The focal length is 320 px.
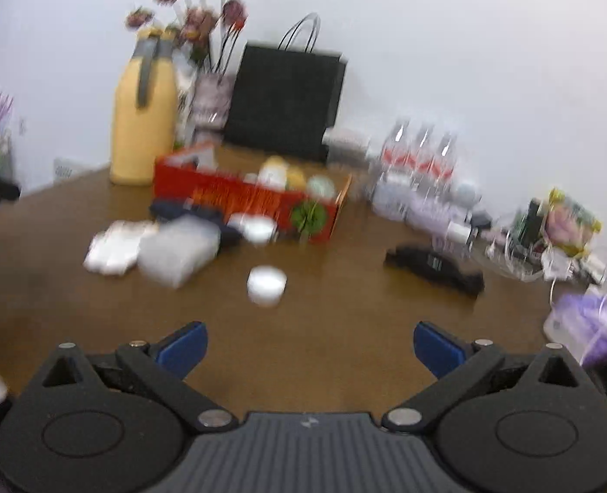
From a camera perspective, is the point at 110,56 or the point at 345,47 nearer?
the point at 345,47

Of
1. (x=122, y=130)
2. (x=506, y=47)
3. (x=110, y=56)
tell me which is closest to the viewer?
(x=122, y=130)

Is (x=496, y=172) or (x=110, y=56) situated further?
(x=110, y=56)

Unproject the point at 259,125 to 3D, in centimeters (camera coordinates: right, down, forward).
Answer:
(-10.5, -28.7, 72.6)

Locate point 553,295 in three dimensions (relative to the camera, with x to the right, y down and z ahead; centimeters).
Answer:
(50.1, 9.9, 50.2)

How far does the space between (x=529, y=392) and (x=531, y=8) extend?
94.2cm

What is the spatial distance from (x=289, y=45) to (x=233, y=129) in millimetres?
271

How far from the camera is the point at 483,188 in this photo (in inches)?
28.79

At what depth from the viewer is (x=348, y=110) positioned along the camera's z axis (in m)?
0.759

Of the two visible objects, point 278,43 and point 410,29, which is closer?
point 410,29

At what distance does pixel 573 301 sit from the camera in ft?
1.116

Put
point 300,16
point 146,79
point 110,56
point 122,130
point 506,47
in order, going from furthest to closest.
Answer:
point 110,56 > point 300,16 > point 506,47 > point 122,130 > point 146,79

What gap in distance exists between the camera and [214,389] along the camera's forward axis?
0.229 metres

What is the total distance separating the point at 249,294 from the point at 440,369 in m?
0.269

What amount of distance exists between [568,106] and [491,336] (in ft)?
2.263

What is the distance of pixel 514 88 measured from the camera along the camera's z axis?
606 millimetres

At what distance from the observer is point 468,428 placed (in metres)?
0.048

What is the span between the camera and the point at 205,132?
0.767 meters

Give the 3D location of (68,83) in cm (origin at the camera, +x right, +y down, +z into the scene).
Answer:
(-97.9, -66.8, 94.4)

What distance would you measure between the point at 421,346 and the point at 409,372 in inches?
7.46

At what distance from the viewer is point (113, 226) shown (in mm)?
385

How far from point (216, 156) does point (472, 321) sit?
619 millimetres

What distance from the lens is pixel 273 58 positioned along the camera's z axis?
0.658 m
